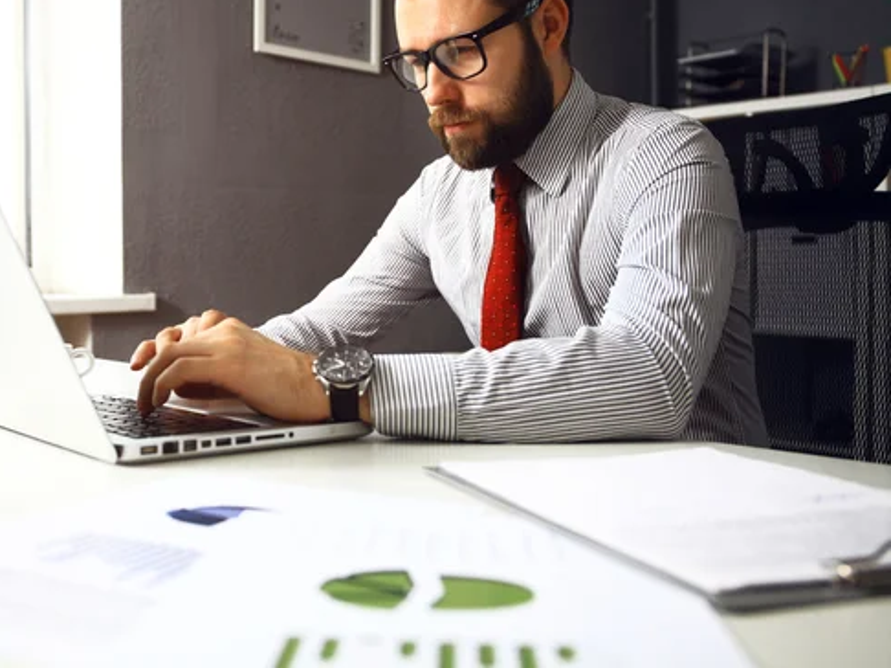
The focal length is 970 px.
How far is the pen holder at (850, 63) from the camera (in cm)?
313.5
